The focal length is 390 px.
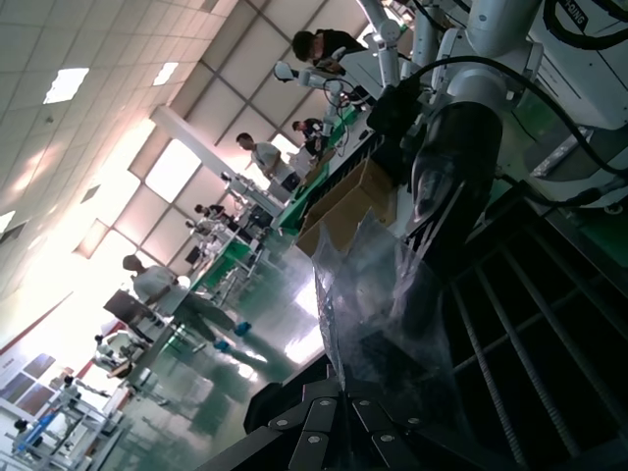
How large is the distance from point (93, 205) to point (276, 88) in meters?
4.130

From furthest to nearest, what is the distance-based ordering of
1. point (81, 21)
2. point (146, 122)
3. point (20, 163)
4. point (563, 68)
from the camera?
point (146, 122)
point (20, 163)
point (81, 21)
point (563, 68)

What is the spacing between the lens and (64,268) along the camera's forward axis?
719.4 cm

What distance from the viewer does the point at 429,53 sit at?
1.128 metres

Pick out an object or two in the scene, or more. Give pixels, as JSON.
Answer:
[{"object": "packaging", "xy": [378, 294]}]

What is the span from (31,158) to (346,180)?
5477 millimetres

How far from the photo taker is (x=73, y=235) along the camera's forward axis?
7.241 metres

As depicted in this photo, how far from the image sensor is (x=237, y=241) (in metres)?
6.658

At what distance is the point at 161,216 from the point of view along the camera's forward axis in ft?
25.051

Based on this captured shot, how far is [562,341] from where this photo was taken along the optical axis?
0.330 metres

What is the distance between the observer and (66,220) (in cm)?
723.3

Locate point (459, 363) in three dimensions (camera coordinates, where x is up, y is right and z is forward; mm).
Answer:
(-141, 161, 417)

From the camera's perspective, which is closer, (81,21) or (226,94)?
(81,21)

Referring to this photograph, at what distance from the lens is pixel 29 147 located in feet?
16.192

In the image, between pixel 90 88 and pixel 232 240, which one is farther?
pixel 232 240

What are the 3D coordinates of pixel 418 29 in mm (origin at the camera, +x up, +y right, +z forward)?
(592, 309, 1110)

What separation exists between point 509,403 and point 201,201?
25.415ft

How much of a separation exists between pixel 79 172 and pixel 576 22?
716.7 cm
